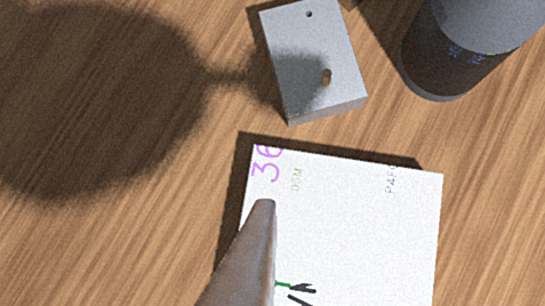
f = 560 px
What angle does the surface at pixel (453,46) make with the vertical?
0°
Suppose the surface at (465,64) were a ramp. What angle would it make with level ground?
90°
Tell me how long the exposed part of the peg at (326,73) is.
2 centimeters
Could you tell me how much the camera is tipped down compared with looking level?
81°
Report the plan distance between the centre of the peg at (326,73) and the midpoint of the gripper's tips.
9 centimeters
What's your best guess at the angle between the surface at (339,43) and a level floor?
0°
